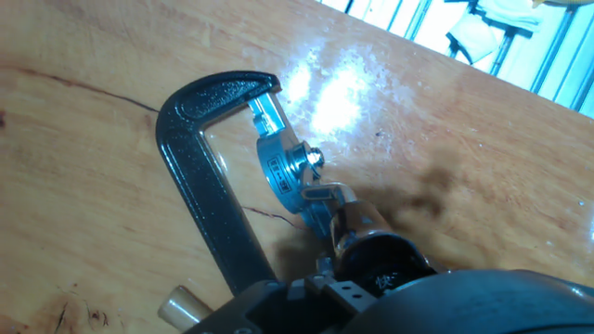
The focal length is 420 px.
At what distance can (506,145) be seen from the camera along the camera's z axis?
0.424m

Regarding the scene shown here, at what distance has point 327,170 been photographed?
0.434 m

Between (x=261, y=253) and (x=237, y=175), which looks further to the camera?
(x=237, y=175)

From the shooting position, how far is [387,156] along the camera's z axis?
0.430 meters

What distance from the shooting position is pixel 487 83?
42.2cm

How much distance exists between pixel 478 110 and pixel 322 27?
0.178m

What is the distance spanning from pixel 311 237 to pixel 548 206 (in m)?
0.243

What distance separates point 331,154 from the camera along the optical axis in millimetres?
433

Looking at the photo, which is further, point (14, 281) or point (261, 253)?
point (14, 281)

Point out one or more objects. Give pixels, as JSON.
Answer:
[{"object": "knob", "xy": [372, 246]}]

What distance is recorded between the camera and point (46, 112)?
17.54 inches

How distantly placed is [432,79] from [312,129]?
0.431 ft

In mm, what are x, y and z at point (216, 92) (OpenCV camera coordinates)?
(-81, -71, 392)

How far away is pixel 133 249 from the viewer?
1.475ft

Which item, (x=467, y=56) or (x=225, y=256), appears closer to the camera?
(x=225, y=256)

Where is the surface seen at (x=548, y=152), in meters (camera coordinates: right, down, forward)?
(0.246, -0.016, 0.423)

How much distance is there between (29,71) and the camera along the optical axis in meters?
0.444

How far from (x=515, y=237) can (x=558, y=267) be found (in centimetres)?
5.3
